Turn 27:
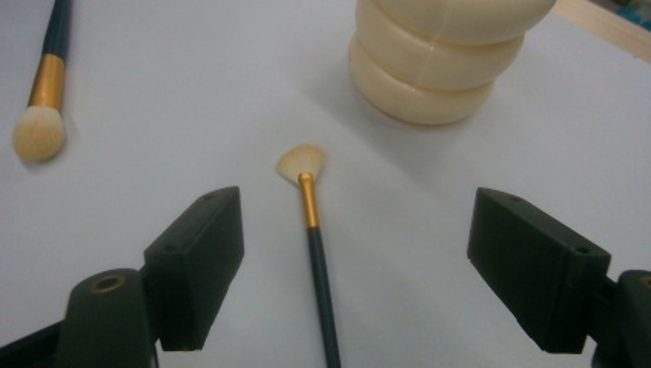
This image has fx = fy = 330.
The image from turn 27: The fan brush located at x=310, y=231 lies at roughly 18.6 centimetres from the camera.
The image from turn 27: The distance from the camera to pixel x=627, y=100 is 26.3 centimetres.
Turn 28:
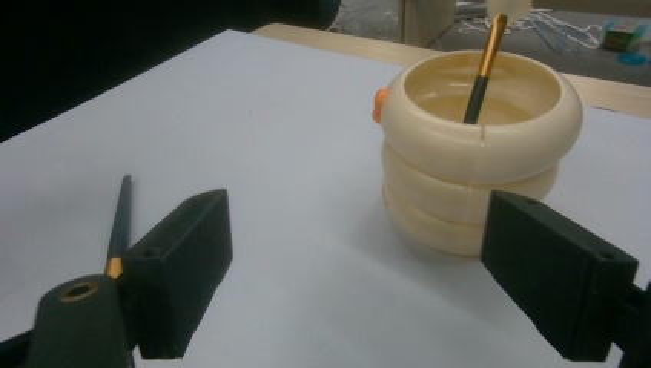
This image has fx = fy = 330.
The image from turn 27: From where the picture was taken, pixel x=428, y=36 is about 17.4 centimetres away.
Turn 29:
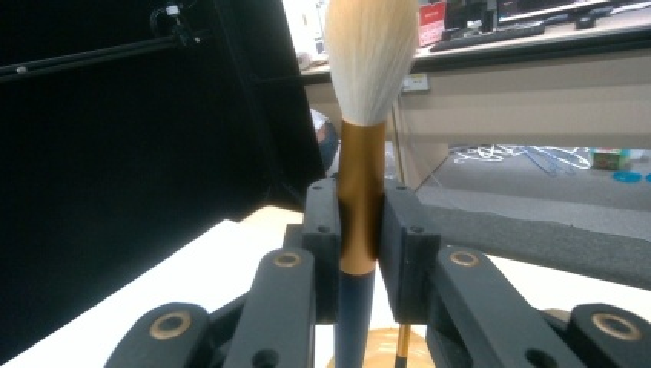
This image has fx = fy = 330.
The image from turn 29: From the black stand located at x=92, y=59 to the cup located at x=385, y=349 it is 122.0 centimetres.
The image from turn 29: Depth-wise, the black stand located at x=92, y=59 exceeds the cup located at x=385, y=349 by 79.4 centimetres.
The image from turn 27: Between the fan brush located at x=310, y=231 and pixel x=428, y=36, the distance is 12.1 centimetres.
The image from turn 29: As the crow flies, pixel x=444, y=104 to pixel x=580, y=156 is 98.5 centimetres.
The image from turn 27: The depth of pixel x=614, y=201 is 21.6 centimetres.
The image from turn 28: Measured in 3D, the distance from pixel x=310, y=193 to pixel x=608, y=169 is 23.2 centimetres.
